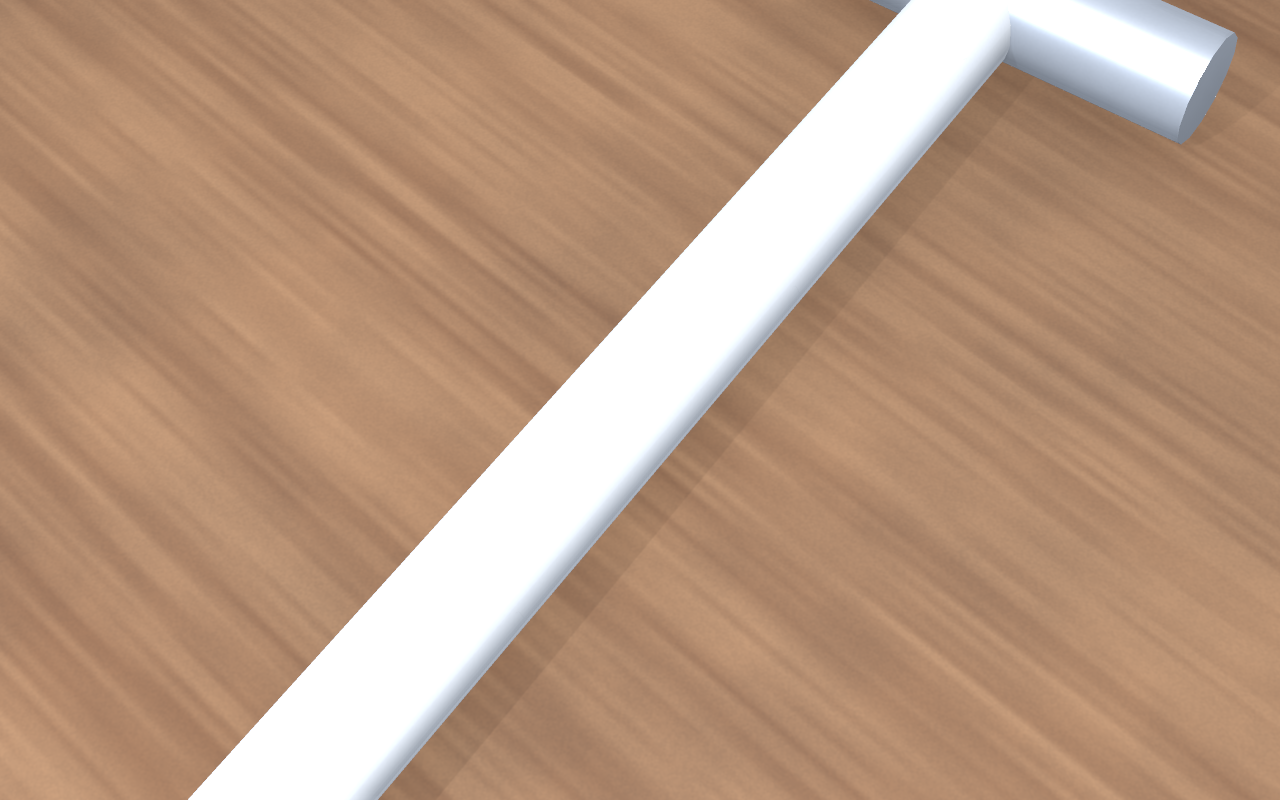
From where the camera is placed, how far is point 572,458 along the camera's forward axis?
379 mm

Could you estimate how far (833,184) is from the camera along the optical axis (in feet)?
1.377

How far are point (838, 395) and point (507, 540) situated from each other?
0.281 feet

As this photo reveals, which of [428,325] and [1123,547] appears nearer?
[1123,547]

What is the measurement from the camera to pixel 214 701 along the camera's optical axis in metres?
0.378

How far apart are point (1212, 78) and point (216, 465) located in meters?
0.232

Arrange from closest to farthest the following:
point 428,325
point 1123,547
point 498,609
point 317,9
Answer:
point 498,609 < point 1123,547 < point 428,325 < point 317,9

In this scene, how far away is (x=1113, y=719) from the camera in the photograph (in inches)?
14.70

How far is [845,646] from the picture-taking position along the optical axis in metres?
0.383

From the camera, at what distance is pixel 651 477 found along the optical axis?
40.6cm

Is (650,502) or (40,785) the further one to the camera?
(650,502)

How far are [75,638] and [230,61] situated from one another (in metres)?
0.155

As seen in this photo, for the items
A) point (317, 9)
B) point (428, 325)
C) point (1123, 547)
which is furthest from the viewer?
point (317, 9)

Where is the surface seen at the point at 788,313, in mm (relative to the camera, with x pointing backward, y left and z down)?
(-419, -31, -18)

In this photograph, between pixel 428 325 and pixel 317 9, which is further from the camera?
pixel 317 9

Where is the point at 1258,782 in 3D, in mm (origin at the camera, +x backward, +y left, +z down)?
(-366, -112, 69)

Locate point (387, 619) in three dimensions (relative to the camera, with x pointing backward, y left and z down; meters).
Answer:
(-0.359, 0.045, 0.039)

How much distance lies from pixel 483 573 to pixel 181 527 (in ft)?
0.237

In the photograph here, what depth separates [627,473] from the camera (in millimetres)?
385

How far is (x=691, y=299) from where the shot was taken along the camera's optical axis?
0.400m

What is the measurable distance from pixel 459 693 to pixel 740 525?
0.228ft

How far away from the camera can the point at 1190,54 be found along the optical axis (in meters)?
0.438
